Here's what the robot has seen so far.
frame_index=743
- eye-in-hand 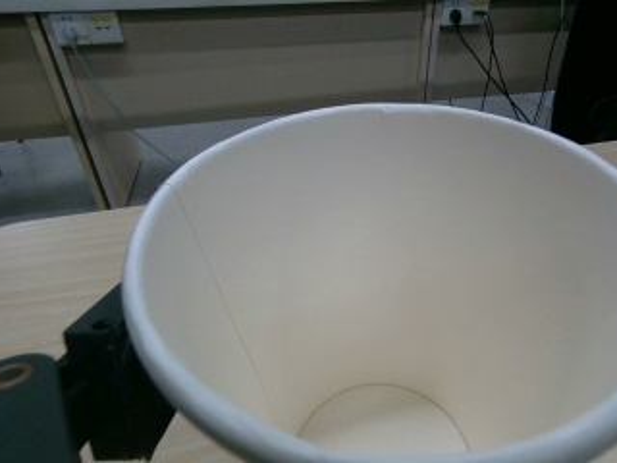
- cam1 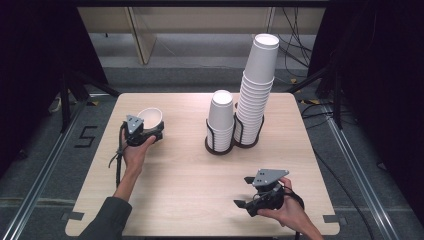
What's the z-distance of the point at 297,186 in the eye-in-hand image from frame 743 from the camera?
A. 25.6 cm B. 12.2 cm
B.
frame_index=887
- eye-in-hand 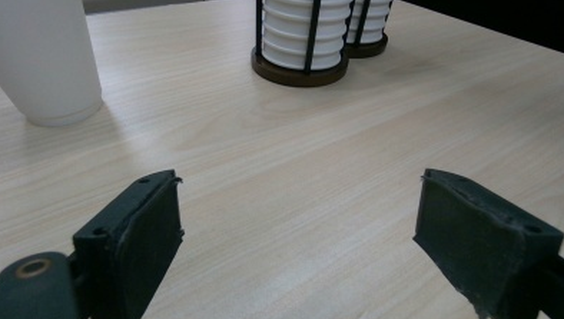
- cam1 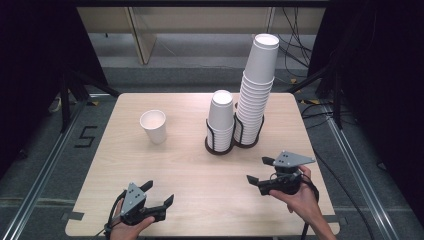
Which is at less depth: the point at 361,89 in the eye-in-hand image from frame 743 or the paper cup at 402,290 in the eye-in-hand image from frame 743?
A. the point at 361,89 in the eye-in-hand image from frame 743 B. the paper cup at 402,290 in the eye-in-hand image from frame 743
B.
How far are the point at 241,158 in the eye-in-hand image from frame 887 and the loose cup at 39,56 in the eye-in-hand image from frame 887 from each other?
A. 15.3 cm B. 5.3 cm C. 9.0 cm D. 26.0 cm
A.
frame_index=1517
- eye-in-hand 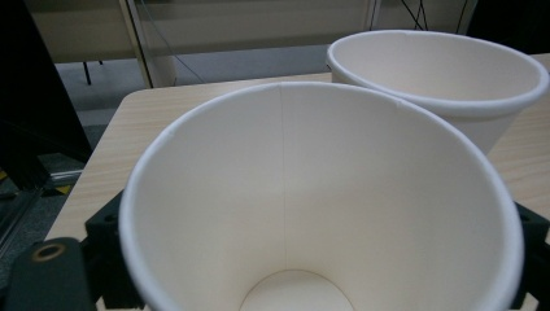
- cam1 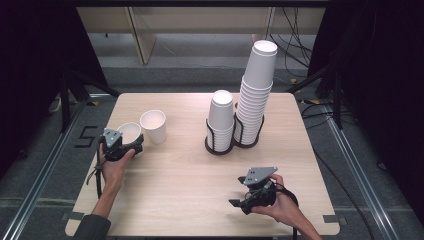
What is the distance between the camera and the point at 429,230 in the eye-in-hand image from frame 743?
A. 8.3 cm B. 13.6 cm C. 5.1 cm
B.
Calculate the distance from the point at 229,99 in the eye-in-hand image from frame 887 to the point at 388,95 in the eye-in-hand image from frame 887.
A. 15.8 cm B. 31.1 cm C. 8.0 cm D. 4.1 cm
A.
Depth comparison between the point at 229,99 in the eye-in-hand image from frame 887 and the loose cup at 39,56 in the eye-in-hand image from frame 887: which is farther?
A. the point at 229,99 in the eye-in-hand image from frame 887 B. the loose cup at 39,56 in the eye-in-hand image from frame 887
A.
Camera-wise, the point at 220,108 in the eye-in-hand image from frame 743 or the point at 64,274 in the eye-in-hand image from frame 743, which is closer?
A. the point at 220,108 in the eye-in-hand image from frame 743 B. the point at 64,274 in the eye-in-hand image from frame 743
B.
